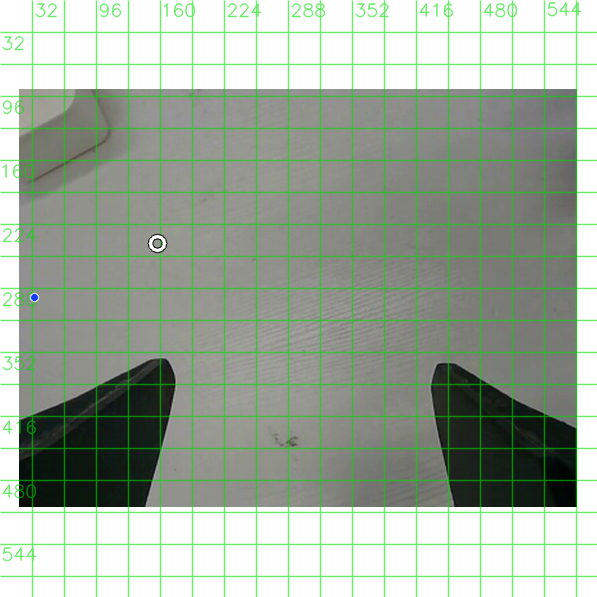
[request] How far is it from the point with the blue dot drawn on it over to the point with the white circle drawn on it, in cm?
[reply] 10.5 cm
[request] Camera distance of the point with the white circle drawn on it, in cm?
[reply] 37.5 cm
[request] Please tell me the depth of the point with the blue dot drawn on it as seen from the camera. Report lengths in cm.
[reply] 38.7 cm
